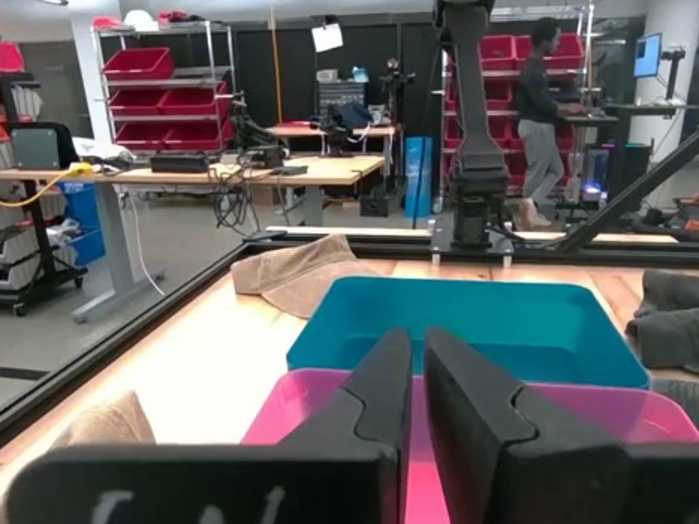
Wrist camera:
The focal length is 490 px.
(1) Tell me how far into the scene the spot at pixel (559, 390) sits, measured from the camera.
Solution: around 30.5 cm
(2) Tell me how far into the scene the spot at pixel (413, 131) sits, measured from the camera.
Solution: around 456.6 cm
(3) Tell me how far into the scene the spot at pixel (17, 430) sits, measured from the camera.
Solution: around 40.7 cm
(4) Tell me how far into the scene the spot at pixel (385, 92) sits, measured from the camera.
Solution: around 450.8 cm
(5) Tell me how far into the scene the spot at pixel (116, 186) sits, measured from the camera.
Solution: around 297.1 cm
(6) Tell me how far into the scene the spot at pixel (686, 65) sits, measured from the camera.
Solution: around 336.9 cm
